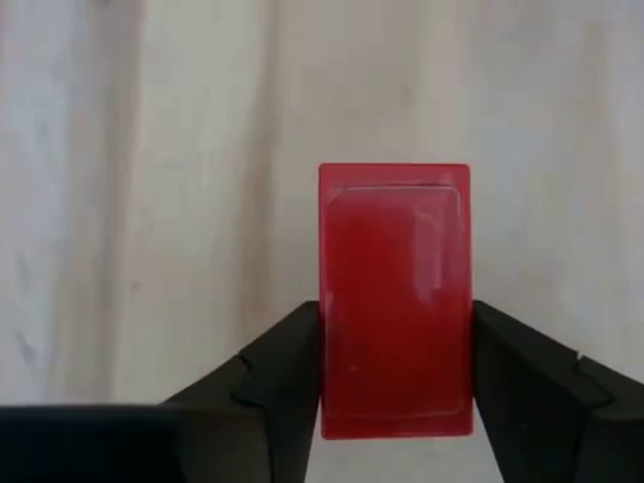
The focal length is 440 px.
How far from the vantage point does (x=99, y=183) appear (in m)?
0.142

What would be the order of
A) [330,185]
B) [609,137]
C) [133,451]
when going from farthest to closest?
[609,137] > [330,185] > [133,451]

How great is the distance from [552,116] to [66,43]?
0.523 feet

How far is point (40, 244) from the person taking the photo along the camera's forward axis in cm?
14.2

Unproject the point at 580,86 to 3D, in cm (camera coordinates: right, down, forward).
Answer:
(8.4, -5.1, 13.6)

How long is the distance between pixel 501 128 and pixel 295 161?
67mm

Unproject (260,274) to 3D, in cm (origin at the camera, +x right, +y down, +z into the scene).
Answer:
(-1.9, 1.0, 13.8)

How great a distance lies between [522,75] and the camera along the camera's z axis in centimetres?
13.7

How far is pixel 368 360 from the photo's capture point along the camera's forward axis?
0.092 meters

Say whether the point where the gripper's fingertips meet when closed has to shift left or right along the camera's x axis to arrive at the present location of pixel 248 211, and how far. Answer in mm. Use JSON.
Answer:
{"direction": "left", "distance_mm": 40}

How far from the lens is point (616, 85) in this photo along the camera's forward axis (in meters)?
0.135

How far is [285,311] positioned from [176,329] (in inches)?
1.36

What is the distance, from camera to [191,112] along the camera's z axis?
14.2cm

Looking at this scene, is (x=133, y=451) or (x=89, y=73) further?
(x=89, y=73)

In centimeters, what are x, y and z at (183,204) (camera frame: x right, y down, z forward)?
(-4.4, -1.2, 14.1)

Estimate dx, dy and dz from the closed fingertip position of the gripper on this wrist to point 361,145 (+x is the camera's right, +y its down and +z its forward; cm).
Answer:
(-0.5, -5.0, 3.0)

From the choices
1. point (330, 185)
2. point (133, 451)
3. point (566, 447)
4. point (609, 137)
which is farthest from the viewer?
point (609, 137)

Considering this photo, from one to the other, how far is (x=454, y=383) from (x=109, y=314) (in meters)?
0.107

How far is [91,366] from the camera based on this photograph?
5.49 inches

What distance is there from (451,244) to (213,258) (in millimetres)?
77

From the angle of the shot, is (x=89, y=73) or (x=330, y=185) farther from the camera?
(x=89, y=73)

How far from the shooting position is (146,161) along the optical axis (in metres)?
0.142

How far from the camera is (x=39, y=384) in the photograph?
0.140m

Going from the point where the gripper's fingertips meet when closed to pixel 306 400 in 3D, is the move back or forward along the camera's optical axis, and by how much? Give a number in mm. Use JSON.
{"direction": "back", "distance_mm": 25}

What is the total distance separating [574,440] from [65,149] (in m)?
0.156

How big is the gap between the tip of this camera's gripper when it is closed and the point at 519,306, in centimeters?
5.2
